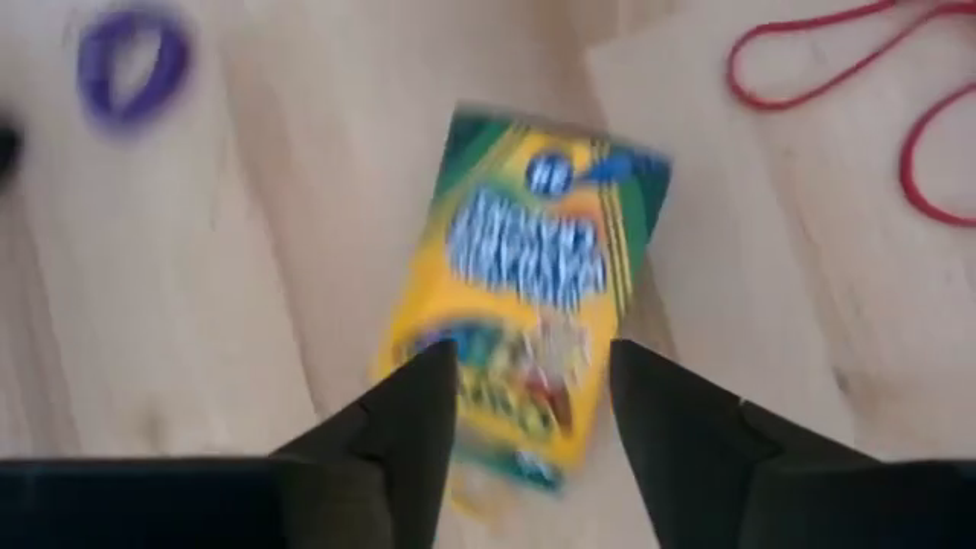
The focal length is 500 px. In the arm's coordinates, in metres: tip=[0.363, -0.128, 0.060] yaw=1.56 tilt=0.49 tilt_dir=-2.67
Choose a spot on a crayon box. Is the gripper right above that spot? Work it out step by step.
Crayon box: pixel (525, 290)
Going straight down, the gripper lands at: (558, 353)
Error right in the image ~ -0.009 m
Error up in the image ~ 0.019 m
Image right, in the arm's axes = (cos(yaw), sin(yaw)) = (cos(1.56), sin(1.56)) = (0.011, 1.000)
Image up, in the arm's axes = (-sin(yaw), cos(yaw)) = (-1.000, 0.011)
Move = error right * image right + error up * image up = -0.009 * (0.011, 1.000) + 0.019 * (-1.000, 0.011) = (-0.019, -0.009) m
New position = tip + move = (0.363, -0.128) + (-0.019, -0.009) = (0.344, -0.137) m
Distance to move = sqrt((-0.019)**2 + (-0.009)**2) = 0.021 m
Lined up (within 0.02 m)? 0.021 >= 0.02, so no
